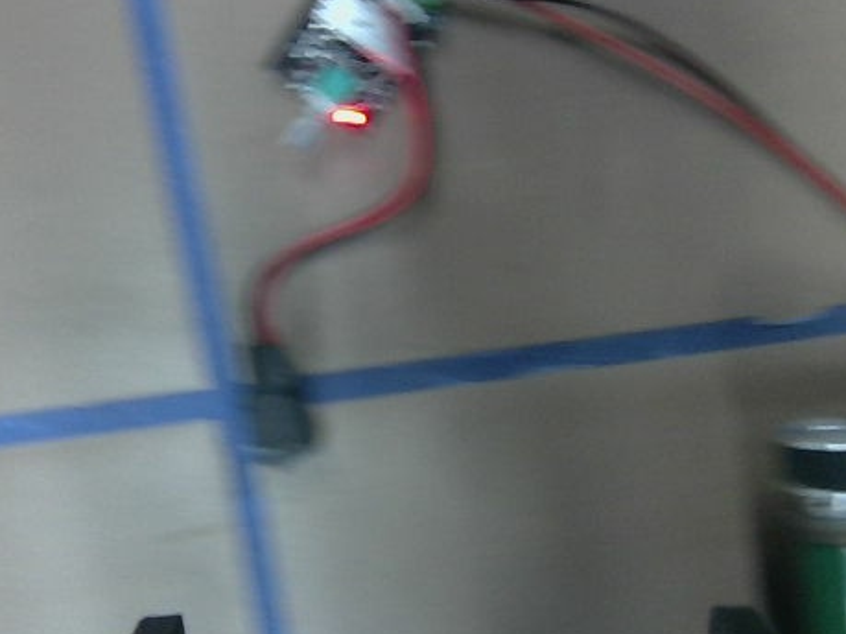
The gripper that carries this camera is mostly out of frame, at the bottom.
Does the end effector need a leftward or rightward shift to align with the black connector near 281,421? Left
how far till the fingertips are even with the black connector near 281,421 116 millimetres
